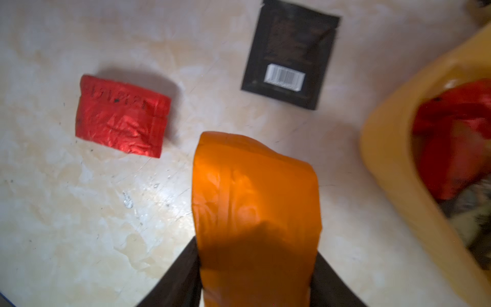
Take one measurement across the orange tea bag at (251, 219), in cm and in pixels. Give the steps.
Physical size ≈ 5.2 cm
Endpoints: (193, 219), (321, 219)
Size in the image = 321 - 193 = 128 px
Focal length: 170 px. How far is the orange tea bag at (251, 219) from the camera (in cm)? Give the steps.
Distance from the camera = focal length × physical size / size in the image = 170 × 5.2 / 128 = 6.9 cm
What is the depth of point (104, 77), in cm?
17.6
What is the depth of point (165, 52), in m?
0.176
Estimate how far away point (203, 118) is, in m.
0.177
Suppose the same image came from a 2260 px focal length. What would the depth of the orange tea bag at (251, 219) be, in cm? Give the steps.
Distance from the camera = focal length × physical size / size in the image = 2260 × 5.2 / 128 = 91.8 cm
